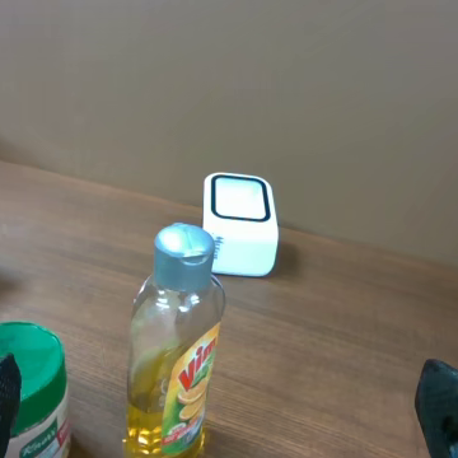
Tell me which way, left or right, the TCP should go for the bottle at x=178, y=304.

Left.

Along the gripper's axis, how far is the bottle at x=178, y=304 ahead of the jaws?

103mm.

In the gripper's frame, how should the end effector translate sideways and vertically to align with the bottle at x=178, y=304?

21mm left and 52mm down.

